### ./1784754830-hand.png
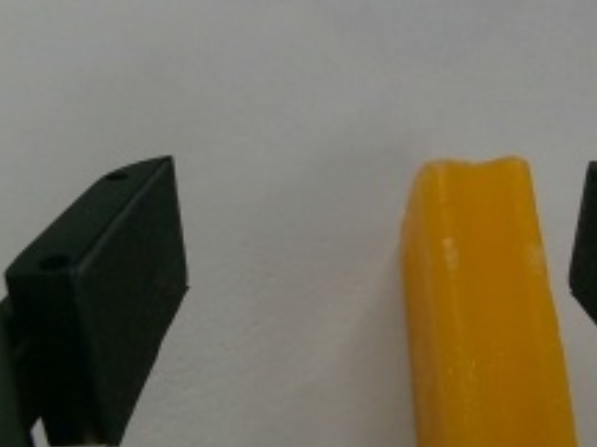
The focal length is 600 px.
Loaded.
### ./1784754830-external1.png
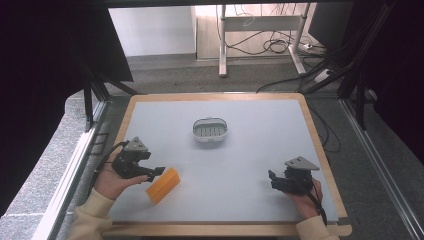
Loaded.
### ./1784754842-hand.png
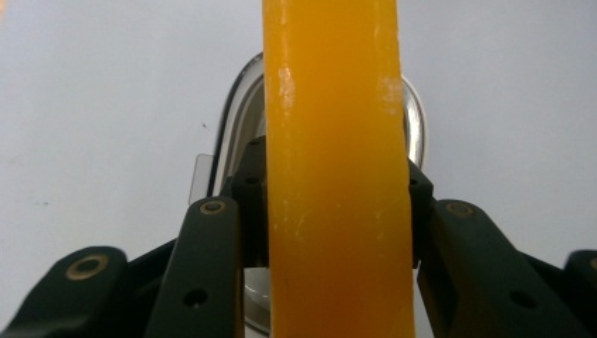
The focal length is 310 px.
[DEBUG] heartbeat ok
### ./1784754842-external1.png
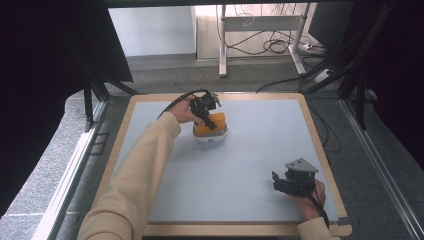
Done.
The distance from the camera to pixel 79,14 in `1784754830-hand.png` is 25.7 cm.
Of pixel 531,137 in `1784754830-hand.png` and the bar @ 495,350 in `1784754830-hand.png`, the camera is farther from pixel 531,137 in `1784754830-hand.png`.
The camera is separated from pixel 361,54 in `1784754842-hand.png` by 7.5 cm.
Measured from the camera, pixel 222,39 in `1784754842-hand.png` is 18.3 cm away.
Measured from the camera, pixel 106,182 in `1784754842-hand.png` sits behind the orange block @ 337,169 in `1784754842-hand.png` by 10.2 cm.
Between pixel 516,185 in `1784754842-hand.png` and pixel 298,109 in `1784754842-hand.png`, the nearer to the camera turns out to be pixel 298,109 in `1784754842-hand.png`.
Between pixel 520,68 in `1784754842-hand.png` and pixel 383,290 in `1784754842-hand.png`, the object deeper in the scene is pixel 520,68 in `1784754842-hand.png`.
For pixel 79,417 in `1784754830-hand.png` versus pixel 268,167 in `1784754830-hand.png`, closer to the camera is pixel 79,417 in `1784754830-hand.png`.
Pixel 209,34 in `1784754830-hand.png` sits 25.1 cm from the camera.
